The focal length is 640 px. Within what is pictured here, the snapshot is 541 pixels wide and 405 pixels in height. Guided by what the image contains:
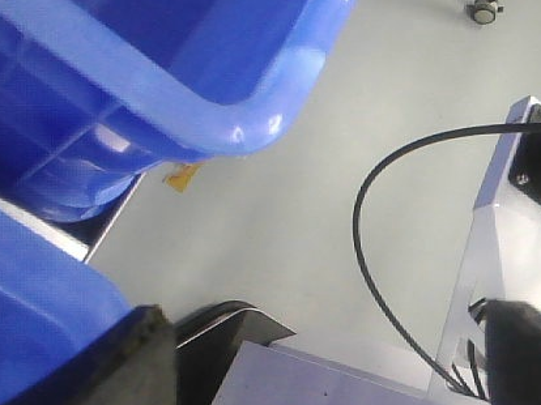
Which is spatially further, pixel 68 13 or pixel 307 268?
pixel 307 268

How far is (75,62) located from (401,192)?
1.301 m

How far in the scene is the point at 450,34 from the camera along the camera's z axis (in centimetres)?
163.8

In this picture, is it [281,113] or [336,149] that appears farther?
[336,149]

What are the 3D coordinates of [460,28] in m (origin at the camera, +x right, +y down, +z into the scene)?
(0.498, -0.458, 1.658)

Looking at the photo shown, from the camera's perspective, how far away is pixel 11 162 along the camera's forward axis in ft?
0.915

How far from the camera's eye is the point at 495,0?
172.7 centimetres

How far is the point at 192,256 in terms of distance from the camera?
4.012ft

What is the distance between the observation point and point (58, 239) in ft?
1.075

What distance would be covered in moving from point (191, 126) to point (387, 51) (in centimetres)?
143.3

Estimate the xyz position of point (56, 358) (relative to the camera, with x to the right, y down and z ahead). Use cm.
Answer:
(-5.6, 4.1, 17.6)

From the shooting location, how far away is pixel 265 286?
126.6 cm

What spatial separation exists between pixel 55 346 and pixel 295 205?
1168 mm

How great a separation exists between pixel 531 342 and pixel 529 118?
1.485 feet

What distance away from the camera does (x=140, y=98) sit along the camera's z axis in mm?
172

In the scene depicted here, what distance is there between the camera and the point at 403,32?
1571 mm

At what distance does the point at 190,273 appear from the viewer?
121.3 cm

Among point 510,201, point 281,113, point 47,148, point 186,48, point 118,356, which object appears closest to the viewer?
point 118,356

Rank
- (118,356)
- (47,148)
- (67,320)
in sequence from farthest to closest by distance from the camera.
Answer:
(47,148)
(67,320)
(118,356)

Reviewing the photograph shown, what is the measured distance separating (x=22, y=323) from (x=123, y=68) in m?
0.069

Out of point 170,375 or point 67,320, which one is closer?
point 170,375

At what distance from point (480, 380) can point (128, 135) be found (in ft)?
1.293

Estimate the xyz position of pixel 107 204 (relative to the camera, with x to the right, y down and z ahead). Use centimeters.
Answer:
(-8.2, 0.1, 33.8)
